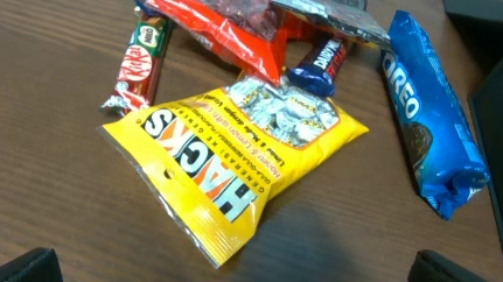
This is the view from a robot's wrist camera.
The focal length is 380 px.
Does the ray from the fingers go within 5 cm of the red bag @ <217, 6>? yep
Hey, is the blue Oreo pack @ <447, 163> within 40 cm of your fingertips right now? yep
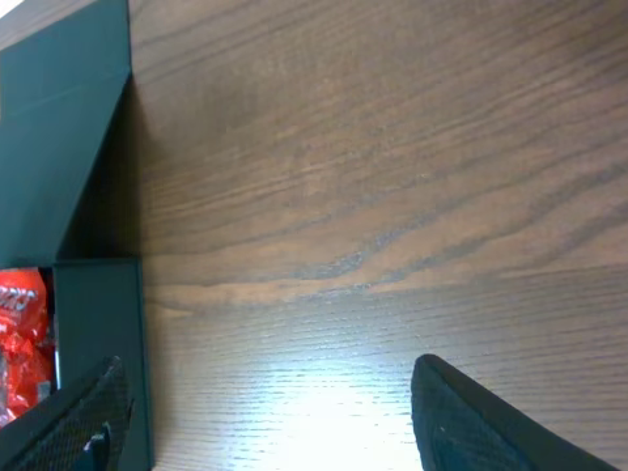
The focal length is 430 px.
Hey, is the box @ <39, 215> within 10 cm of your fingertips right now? nope
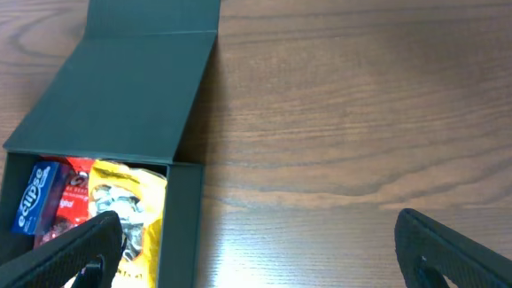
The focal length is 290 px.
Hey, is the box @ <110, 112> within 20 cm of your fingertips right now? nope
